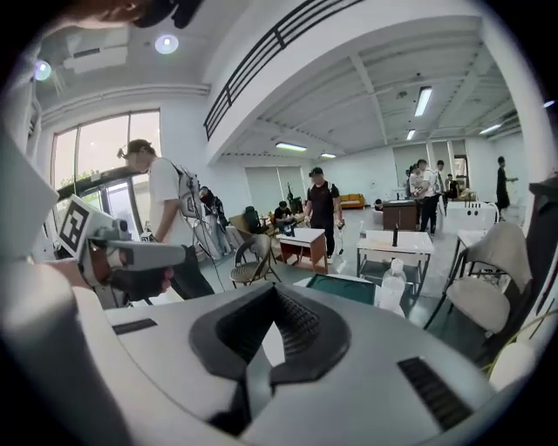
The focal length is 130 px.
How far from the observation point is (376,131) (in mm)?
3113

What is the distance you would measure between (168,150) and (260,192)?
330.3 centimetres

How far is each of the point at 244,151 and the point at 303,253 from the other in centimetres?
357.6

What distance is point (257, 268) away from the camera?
1.15 meters

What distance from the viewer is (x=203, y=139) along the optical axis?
10.960 feet

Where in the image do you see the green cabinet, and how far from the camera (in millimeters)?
(341, 287), 434 millimeters

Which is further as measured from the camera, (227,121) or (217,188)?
(217,188)

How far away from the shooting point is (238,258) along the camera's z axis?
1560 mm

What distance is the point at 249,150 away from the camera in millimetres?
3829

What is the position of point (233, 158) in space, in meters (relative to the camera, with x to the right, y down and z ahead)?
(-1.465, -2.070, 4.079)

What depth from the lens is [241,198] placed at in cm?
434.5

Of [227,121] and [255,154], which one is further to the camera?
[255,154]

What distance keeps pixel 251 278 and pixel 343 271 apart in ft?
5.22

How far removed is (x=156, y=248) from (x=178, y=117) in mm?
4852

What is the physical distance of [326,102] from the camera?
188.2 centimetres

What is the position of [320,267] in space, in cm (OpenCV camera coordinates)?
(71.9, 79.9, 203.8)

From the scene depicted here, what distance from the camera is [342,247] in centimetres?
264.1

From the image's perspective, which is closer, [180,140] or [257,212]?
[180,140]
